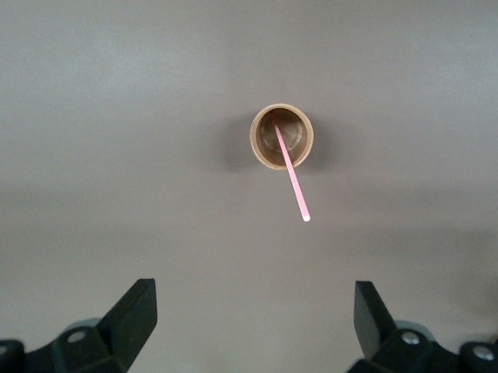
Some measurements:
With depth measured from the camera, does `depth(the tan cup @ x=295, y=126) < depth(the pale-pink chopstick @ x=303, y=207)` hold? no
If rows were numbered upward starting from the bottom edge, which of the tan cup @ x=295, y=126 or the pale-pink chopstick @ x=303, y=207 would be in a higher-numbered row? the tan cup
